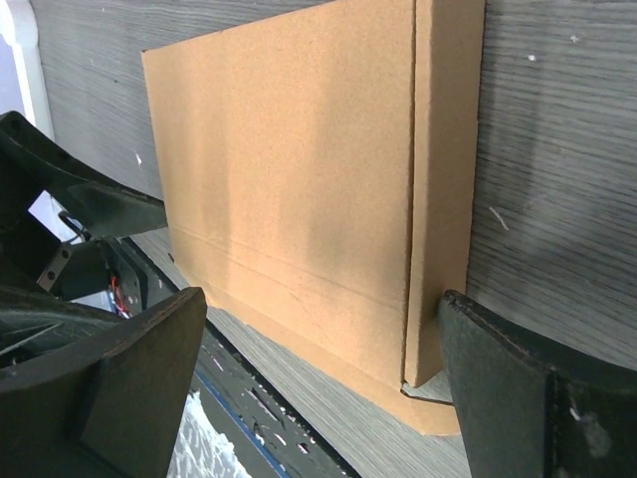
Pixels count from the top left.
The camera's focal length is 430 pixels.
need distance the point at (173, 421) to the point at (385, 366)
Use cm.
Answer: 7.6
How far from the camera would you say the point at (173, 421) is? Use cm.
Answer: 12.1
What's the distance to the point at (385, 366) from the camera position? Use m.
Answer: 0.159
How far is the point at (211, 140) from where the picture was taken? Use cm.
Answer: 21.8
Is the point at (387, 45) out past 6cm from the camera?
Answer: yes
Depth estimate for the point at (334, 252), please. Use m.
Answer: 0.166
